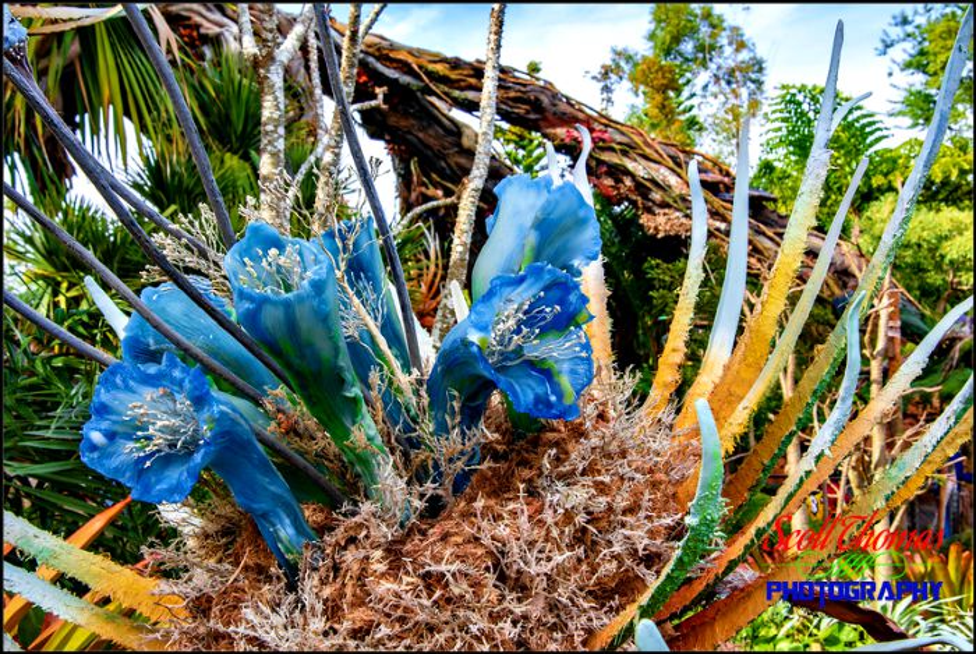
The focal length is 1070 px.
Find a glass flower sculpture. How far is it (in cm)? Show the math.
Location: (346, 354)
Edge pixels: (82, 442), (597, 254)
Size in pixels = sqrt((597 - 82)^2 + (442 - 254)^2) = 548 px
True size ≈ 58.0 cm
Depth = focal length * true size / size in pixels = 1070 * 58.0 / 548 = 113.2 cm
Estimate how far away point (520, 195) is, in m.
1.216
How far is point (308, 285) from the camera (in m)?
1.061
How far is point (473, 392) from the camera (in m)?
1.178
